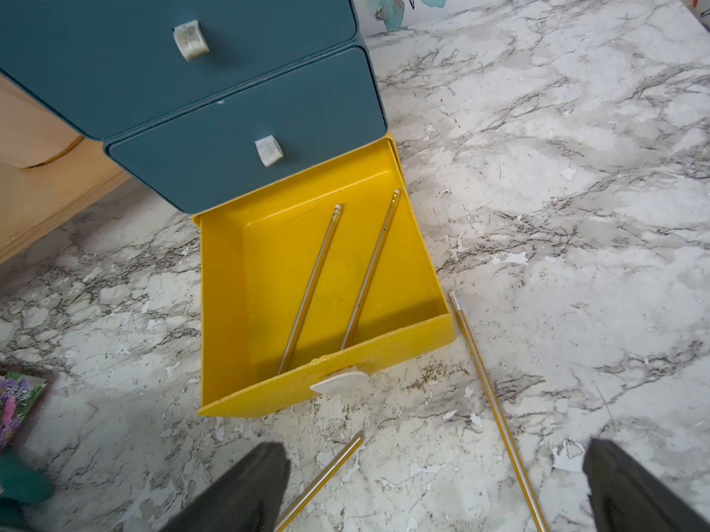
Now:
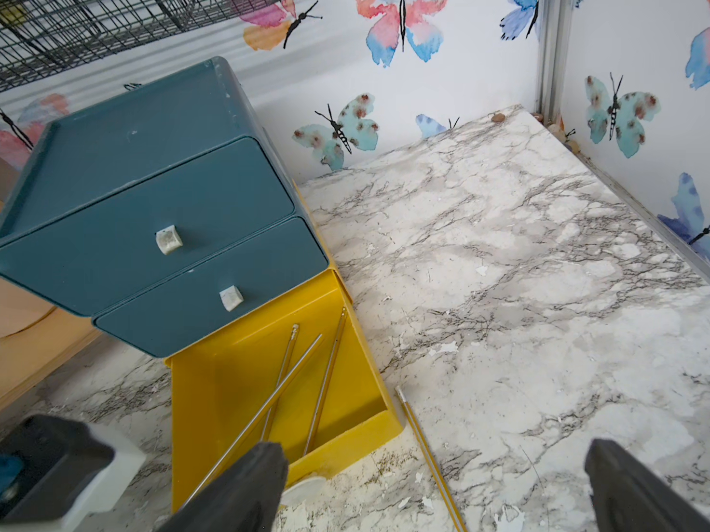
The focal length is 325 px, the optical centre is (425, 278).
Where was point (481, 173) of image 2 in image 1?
[581, 50]
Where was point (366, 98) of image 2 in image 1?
out of view
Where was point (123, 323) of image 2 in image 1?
[141, 158]
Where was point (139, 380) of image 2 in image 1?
[168, 240]
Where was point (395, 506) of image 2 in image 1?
[439, 417]
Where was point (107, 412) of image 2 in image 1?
[138, 268]
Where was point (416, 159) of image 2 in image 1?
[496, 24]
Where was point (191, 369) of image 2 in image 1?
[222, 235]
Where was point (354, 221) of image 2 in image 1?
[412, 95]
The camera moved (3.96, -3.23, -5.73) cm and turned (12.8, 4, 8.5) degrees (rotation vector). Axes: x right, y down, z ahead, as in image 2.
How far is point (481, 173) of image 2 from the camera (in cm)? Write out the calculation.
Match in image 1: (581, 50)
Lens distortion: small, but non-square pixels can throw off triangulation
Depth ~ 52.3 cm
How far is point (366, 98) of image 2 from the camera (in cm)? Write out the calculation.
Match in image 1: out of view, so can't triangulate
Depth ~ 54.5 cm
